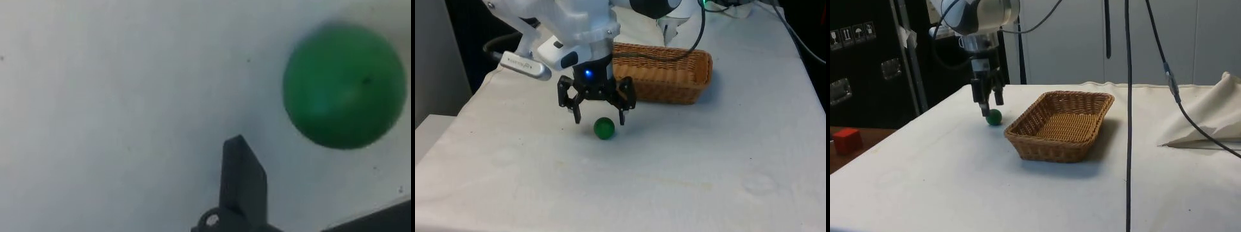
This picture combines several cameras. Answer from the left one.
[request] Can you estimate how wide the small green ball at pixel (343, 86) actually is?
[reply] 4.3 cm.
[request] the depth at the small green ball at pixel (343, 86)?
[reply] 23.8 cm.
